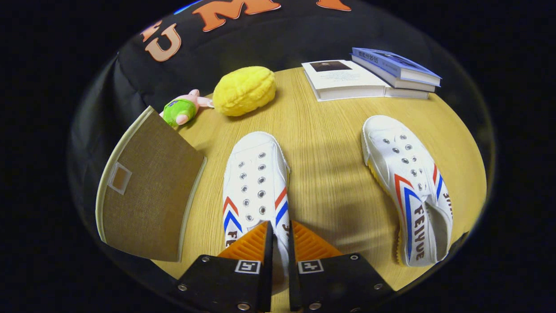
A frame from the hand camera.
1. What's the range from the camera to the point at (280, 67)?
20.9 inches
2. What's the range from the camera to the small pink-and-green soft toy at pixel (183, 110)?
15.3 inches
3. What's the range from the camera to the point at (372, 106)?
9.4 inches
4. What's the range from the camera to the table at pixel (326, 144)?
8.5 inches
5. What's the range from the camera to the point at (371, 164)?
5.9 inches
